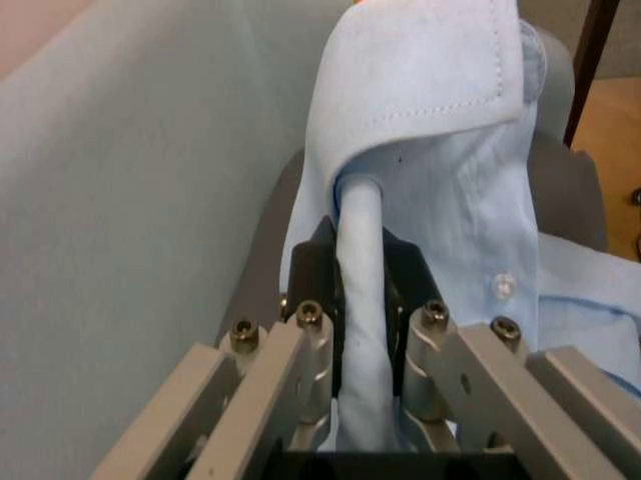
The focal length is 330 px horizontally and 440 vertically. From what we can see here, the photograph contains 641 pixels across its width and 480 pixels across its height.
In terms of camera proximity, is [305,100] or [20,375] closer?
[20,375]

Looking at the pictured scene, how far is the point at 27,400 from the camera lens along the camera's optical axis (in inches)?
13.12

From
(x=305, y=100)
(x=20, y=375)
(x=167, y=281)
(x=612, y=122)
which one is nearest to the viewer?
(x=20, y=375)

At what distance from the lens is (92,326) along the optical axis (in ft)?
1.294

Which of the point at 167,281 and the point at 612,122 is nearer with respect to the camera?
the point at 167,281

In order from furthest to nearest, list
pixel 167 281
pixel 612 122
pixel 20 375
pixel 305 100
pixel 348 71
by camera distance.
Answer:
pixel 612 122 > pixel 305 100 > pixel 167 281 > pixel 20 375 > pixel 348 71

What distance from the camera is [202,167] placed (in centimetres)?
56.3

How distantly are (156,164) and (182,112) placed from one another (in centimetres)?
8.6

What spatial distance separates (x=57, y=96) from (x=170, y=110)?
149 millimetres

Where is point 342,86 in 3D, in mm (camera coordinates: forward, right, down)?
(129, 10, -46)

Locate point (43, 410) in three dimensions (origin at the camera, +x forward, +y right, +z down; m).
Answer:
(0.347, -0.296, 0.137)

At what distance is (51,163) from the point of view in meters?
0.355

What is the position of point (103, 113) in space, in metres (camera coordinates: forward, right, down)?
(0.408, -0.272, -0.122)

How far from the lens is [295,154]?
790 millimetres

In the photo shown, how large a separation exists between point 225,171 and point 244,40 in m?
0.203

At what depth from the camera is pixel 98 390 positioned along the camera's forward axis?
0.403 meters

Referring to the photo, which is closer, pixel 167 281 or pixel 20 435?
pixel 20 435

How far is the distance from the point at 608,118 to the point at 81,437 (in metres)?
1.716

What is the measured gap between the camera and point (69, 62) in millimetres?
392

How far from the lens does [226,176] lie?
622 millimetres

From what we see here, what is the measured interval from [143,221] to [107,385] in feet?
0.554

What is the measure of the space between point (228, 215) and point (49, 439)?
0.366 meters

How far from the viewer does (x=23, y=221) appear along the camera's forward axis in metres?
0.330
